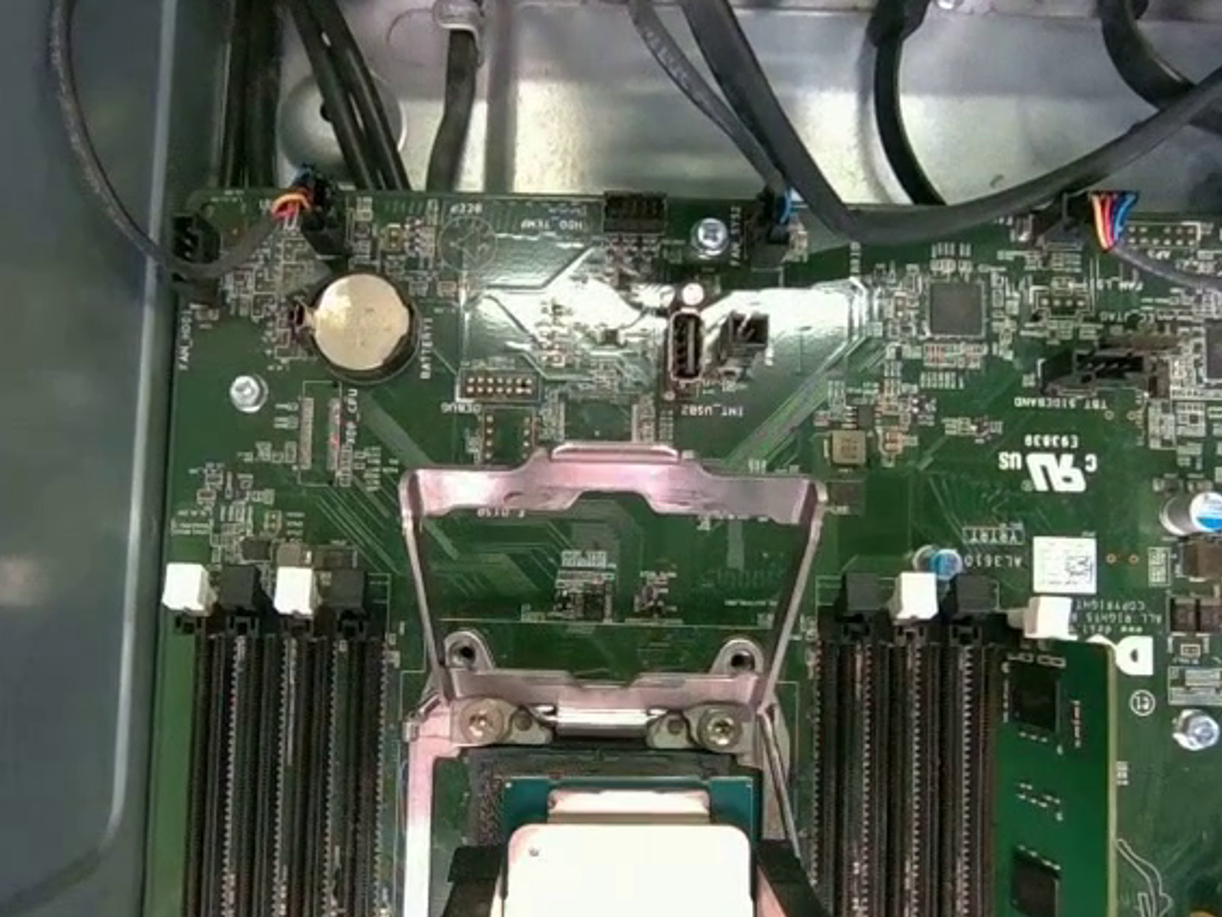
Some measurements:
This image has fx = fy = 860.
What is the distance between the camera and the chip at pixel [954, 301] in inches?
7.0 inches

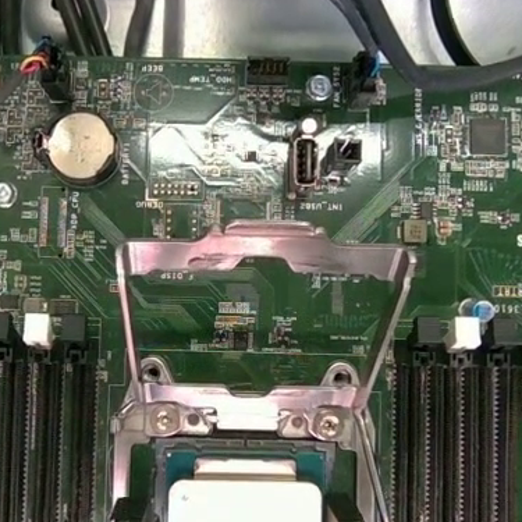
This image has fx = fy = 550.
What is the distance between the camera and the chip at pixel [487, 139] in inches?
6.5 inches

